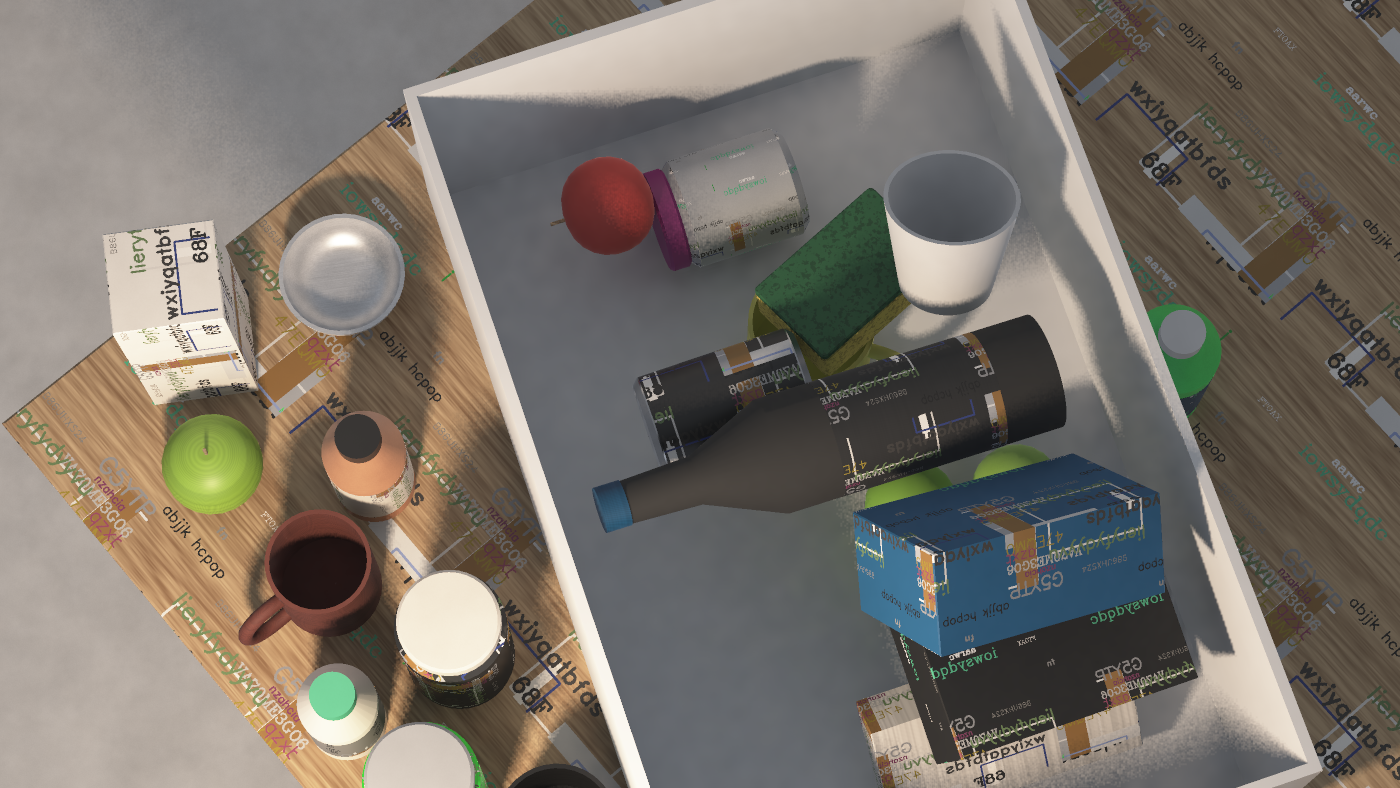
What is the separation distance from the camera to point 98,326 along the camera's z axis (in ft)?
10.96

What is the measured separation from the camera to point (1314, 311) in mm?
2500

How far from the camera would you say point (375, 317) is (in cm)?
248.6

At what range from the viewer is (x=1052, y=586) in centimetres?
220.3

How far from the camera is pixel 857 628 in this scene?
2442 millimetres

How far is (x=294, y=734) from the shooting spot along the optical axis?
2.43 m

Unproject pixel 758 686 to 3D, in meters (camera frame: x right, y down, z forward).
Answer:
(0.040, 0.198, 2.432)

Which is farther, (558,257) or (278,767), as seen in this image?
(278,767)

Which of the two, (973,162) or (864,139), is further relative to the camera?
(864,139)

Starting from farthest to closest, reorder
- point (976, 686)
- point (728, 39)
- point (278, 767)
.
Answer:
point (278, 767), point (728, 39), point (976, 686)

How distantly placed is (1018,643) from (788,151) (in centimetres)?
39.8

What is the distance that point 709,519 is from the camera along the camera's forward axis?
2.46m

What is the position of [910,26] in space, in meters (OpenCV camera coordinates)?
(0.147, -0.256, 2.504)

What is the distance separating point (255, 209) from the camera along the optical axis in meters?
3.37

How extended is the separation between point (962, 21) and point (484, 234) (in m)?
0.37

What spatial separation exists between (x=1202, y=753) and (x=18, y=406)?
134.3 centimetres

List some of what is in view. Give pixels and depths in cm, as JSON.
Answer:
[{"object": "cup", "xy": [949, 228], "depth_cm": 235.2}]

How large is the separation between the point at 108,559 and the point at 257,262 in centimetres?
84.6
